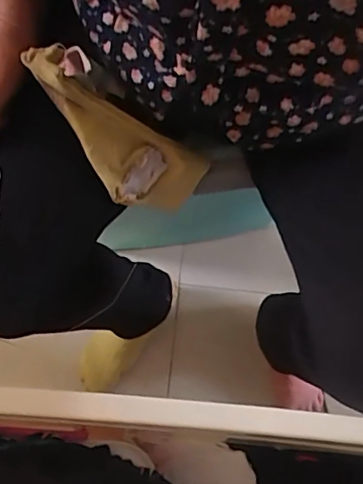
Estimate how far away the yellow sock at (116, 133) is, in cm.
48.2
